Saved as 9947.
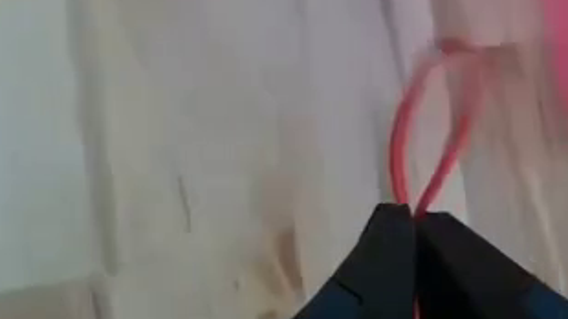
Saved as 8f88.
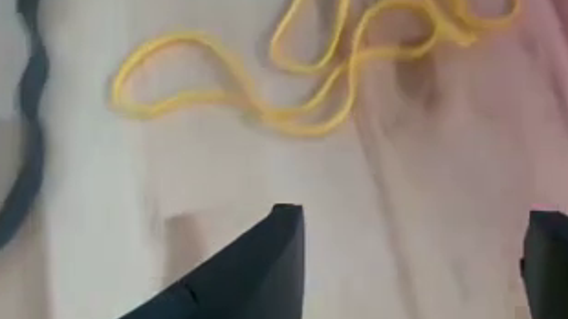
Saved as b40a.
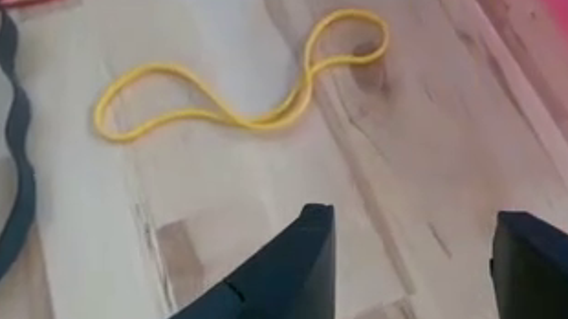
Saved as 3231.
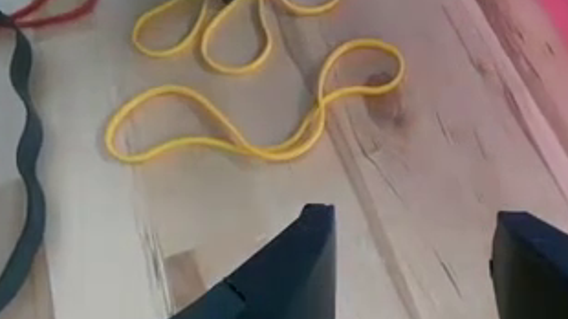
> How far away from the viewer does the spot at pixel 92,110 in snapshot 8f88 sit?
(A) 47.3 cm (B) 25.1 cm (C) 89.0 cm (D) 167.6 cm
(B)
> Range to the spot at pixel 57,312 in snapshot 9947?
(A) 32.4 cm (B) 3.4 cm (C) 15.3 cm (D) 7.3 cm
(C)
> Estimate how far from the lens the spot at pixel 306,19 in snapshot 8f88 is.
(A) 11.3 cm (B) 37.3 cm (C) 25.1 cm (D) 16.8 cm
(C)
